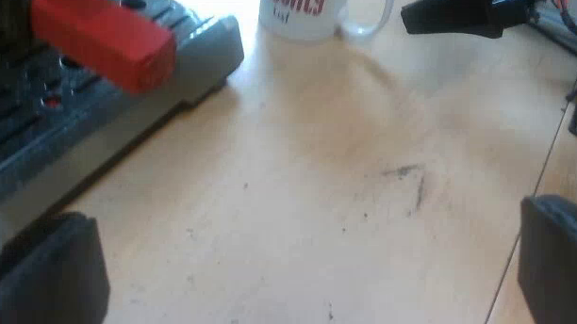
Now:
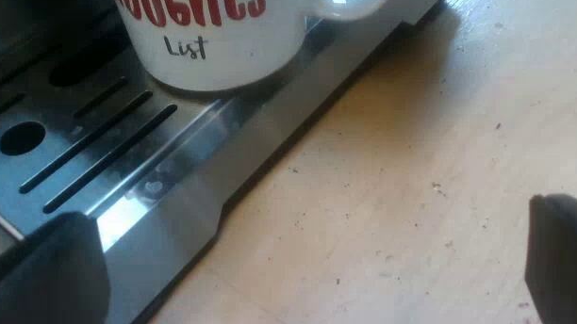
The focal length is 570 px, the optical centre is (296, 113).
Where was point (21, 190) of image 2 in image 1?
out of view
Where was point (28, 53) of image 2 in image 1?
out of view
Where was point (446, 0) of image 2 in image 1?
[226, 80]
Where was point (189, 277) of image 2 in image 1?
out of view
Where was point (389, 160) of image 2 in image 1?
[157, 209]
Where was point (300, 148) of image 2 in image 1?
[84, 197]
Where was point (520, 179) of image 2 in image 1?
[252, 226]
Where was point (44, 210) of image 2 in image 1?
out of view
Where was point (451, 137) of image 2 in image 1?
[208, 192]
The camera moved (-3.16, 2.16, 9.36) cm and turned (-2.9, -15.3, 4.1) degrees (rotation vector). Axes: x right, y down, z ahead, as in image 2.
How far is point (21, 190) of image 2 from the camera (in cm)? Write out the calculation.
Match in image 1: out of view, so can't triangulate
Depth by eye ≈ 22.1 cm
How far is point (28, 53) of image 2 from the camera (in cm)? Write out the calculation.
Match in image 1: out of view, so can't triangulate
Depth by eye ≈ 27.5 cm
